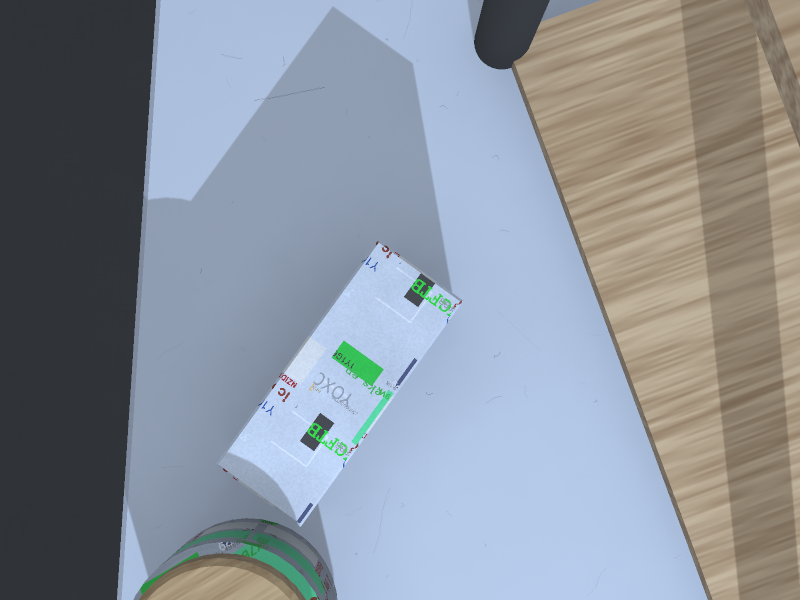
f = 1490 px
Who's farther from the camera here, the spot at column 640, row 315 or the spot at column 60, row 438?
Ranking the spot at column 640, row 315 and the spot at column 60, row 438 by depth, the farther comes out as the spot at column 60, row 438.
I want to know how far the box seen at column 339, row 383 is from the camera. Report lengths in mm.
Seen from the camera, the box seen at column 339, row 383 lies at a depth of 467 millimeters.
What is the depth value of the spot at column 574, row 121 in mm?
Relative to the camera, the spot at column 574, row 121 sits at a depth of 527 millimeters.
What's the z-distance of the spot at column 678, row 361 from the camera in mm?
The picture puts the spot at column 678, row 361 at a depth of 524 millimeters.
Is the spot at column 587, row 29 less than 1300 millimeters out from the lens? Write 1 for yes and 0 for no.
1
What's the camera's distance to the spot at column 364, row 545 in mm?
Relative to the camera, the spot at column 364, row 545 sits at a depth of 532 millimeters.
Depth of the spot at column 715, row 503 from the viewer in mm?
Judging by eye, the spot at column 715, row 503 is 522 millimeters from the camera.
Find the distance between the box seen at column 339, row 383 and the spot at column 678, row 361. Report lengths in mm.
The Euclidean distance from the box seen at column 339, row 383 to the spot at column 678, row 361 measures 130 millimeters.
